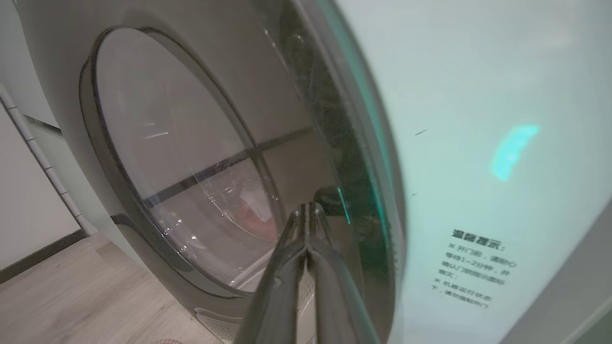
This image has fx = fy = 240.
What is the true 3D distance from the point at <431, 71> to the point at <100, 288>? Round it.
41 in.
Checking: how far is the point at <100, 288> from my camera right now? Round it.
28 in.
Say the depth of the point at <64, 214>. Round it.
34 in.
